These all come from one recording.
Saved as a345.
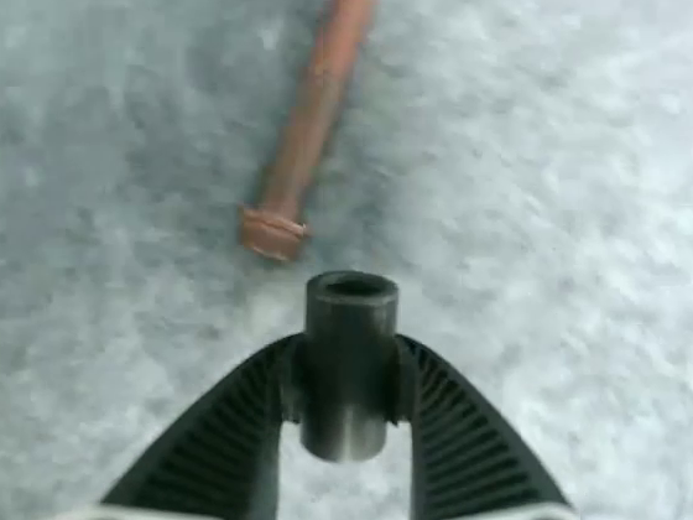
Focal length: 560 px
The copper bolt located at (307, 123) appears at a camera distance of 0.137m.
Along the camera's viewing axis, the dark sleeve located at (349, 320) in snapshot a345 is 0.107m out.
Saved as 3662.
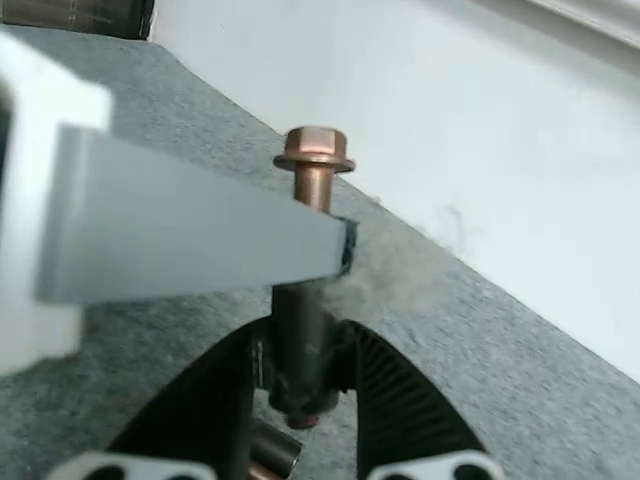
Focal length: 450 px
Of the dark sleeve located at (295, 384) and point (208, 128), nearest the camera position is the dark sleeve located at (295, 384).
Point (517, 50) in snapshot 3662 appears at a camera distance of 0.407m.
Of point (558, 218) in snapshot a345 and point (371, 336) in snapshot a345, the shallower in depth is point (371, 336) in snapshot a345.
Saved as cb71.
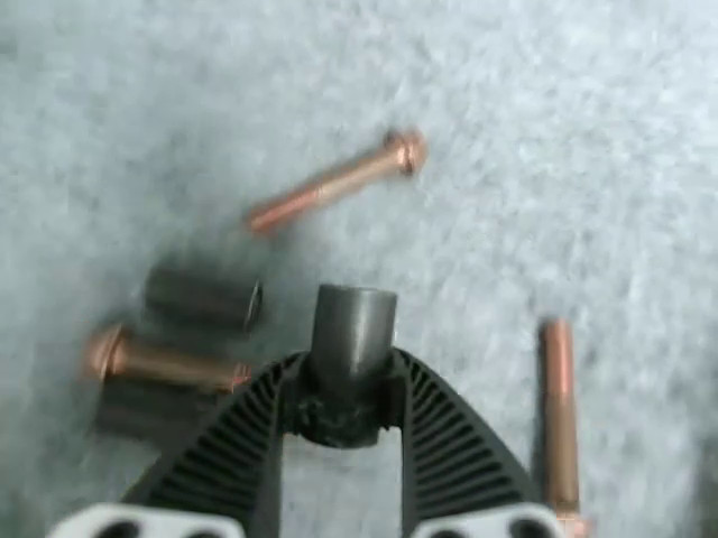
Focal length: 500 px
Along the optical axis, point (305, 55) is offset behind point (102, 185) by 0.035m.
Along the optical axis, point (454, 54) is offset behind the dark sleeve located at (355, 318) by 0.113m.
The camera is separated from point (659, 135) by 0.226m.
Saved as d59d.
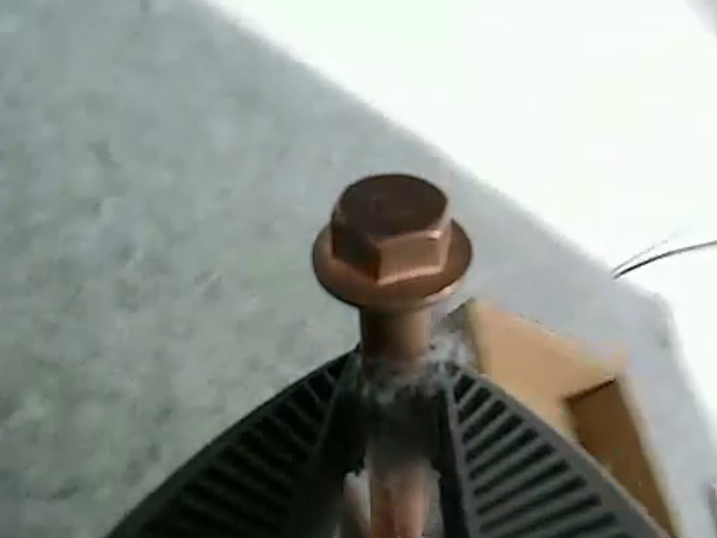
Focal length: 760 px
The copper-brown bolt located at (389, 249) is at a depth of 0.104m.
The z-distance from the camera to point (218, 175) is 0.363m.
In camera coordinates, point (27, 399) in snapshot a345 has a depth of 0.141m.
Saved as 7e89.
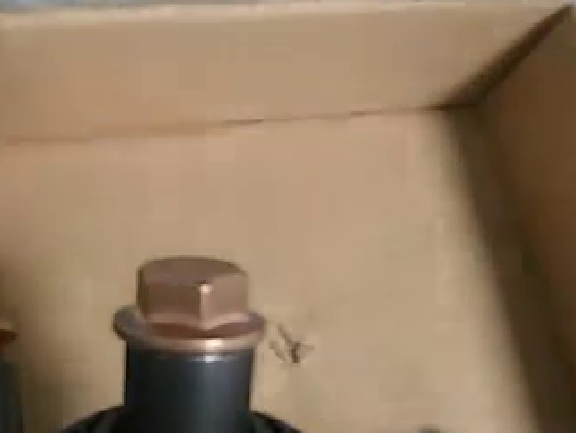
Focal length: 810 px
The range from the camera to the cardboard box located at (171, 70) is 0.178m.
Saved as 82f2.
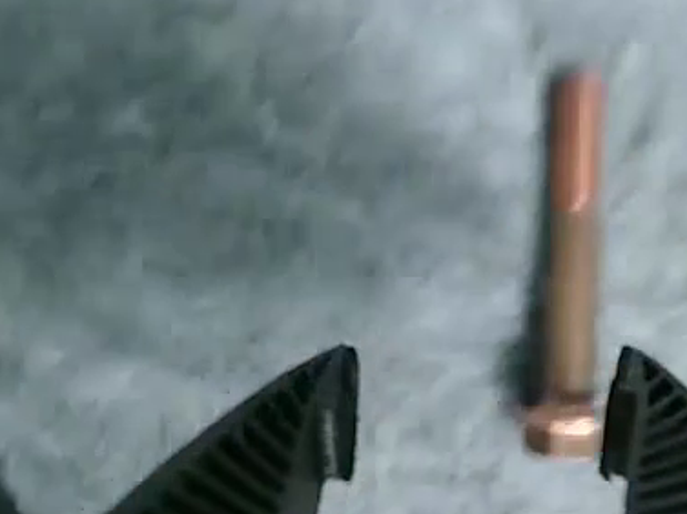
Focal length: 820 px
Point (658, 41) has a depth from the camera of 0.161m.
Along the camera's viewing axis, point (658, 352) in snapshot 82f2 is 0.159m out.
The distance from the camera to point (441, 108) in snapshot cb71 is 0.216m.
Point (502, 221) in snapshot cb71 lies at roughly 0.199m from the camera.
